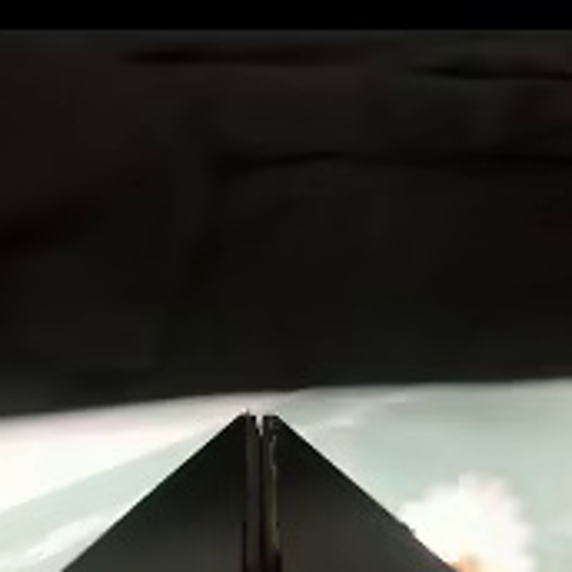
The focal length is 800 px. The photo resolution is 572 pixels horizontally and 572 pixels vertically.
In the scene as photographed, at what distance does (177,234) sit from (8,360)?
0.081 meters

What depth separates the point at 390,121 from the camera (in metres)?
0.378

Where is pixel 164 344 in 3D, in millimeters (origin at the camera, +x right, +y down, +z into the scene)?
(-48, 23, 315)

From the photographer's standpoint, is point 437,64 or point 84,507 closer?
point 84,507

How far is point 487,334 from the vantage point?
1.368ft

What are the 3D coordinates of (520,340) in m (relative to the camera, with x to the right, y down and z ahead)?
(0.126, 0.030, 0.431)

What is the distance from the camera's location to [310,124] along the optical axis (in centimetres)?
35.3

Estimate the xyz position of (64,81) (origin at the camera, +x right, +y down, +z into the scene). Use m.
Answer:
(-0.080, -0.074, 0.290)

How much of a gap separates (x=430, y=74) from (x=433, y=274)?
0.097m

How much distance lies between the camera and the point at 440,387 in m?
0.402

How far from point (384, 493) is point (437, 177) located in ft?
0.511

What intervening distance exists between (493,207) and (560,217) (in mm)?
51

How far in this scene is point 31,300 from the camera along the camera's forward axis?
28.5 centimetres

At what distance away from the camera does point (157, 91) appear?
31.1 centimetres

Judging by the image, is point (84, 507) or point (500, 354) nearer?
point (84, 507)

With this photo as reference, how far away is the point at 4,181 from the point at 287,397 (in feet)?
0.487

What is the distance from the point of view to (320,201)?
35.6cm

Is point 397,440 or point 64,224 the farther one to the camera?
point 397,440

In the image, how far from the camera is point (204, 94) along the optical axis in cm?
32.2

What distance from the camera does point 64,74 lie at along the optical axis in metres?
0.290

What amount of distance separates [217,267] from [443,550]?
0.196 meters
